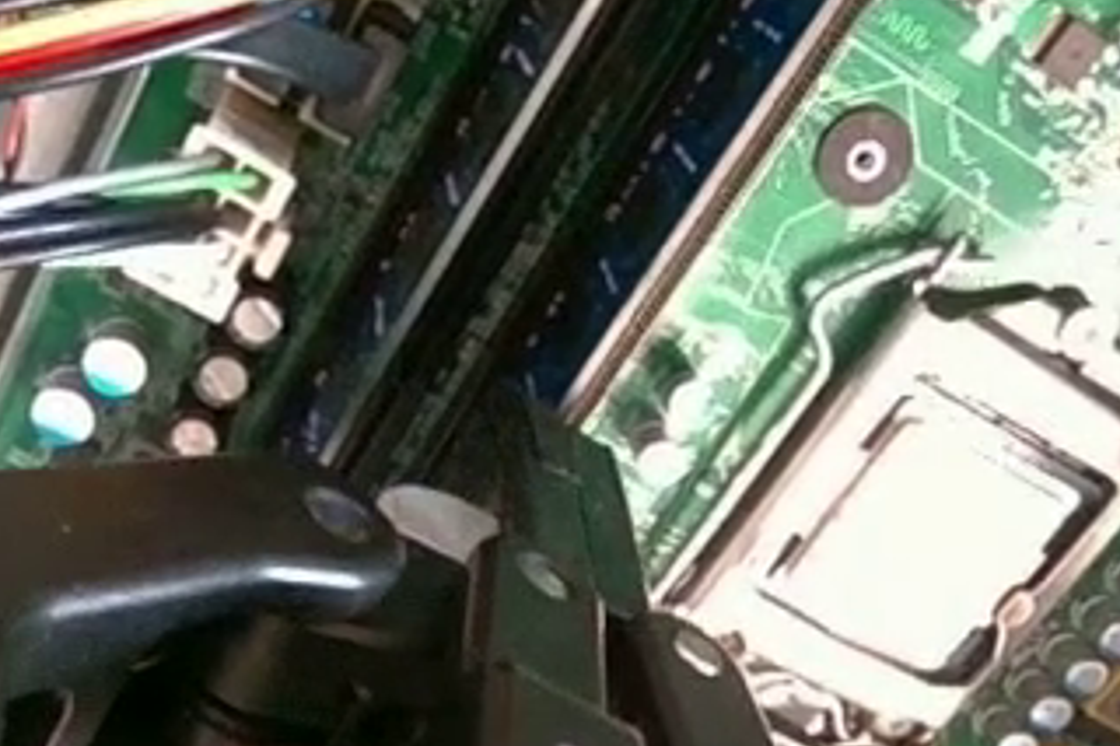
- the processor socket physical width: 5.5 centimeters
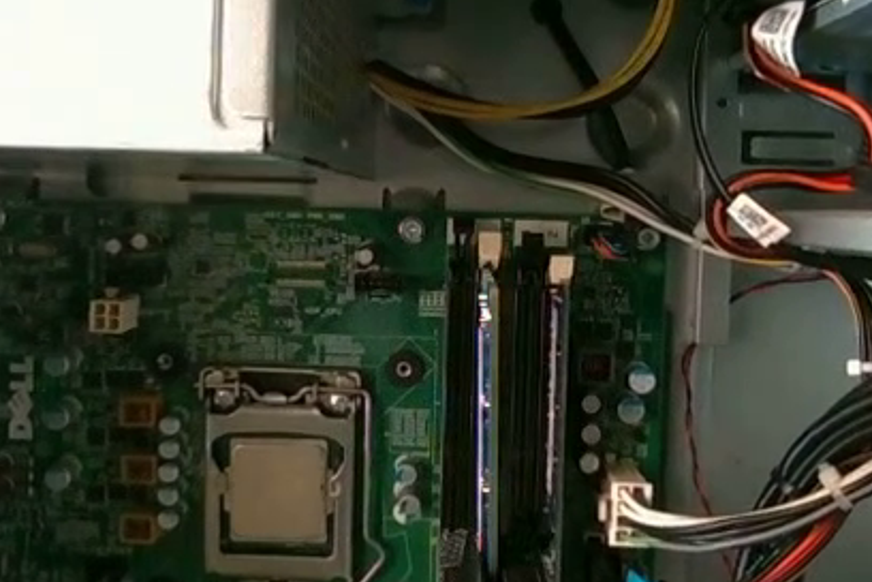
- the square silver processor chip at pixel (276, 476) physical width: 3.0 centimeters
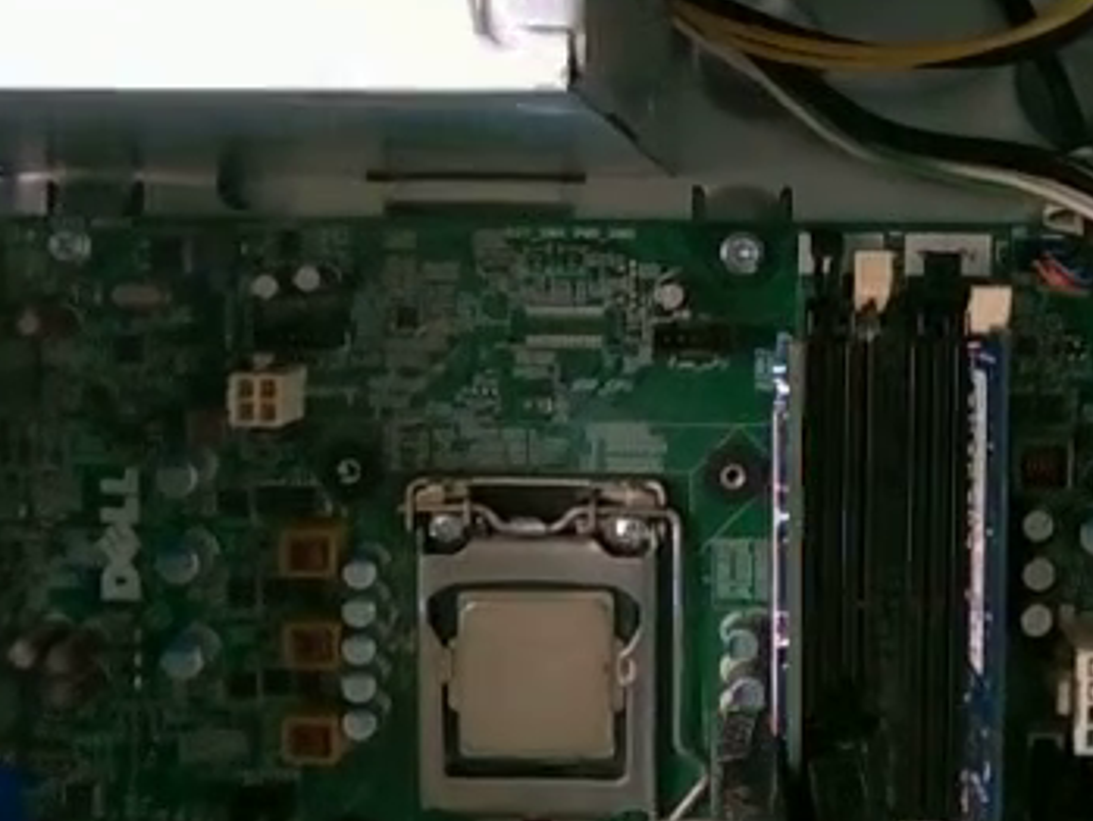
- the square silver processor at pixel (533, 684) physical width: 3.2 centimeters
